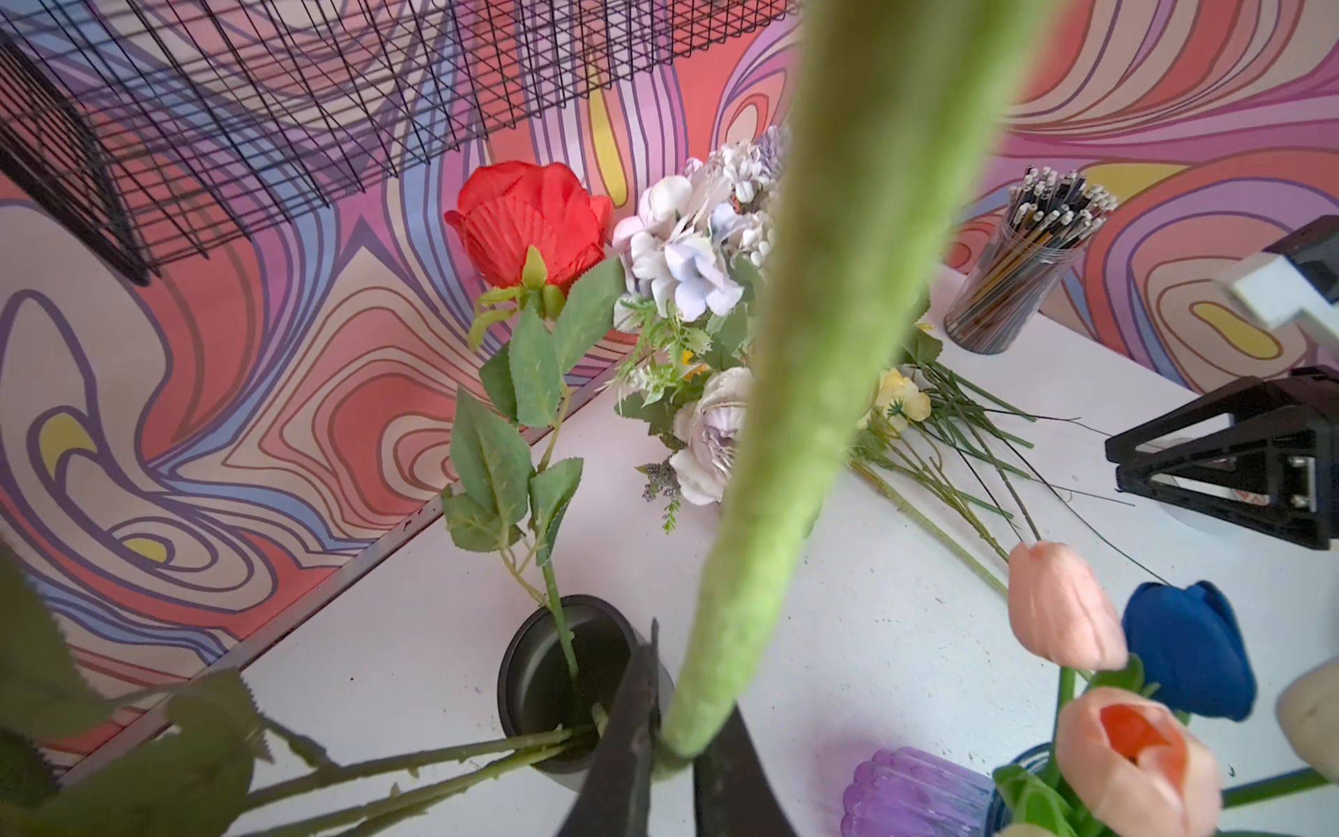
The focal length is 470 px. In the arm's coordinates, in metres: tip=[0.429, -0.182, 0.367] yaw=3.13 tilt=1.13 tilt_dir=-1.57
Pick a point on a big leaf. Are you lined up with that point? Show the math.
Big leaf: at (537, 381)
Going straight down, the gripper lands at: (673, 676)
Offset right in the picture ≈ -0.058 m
Offset up in the picture ≈ 0.114 m
Picture right, in the arm's axes = (cos(yaw), sin(yaw)) = (cos(3.13), sin(3.13)) = (-1.000, 0.012)
Picture up, in the arm's axes = (-sin(yaw), cos(yaw)) = (-0.012, -1.000)
Move = offset right × picture right + offset up × picture up = -0.058 × (-1.000, 0.012) + 0.114 × (-0.012, -1.000) = (0.057, -0.115) m
New position = tip + move = (0.429, -0.182) + (0.057, -0.115) = (0.486, -0.297) m
Length of the move = √(0.057² + (-0.115)²) = 0.128 m
Lined up (within 0.02 m)? 0.128 ≥ 0.02, so no
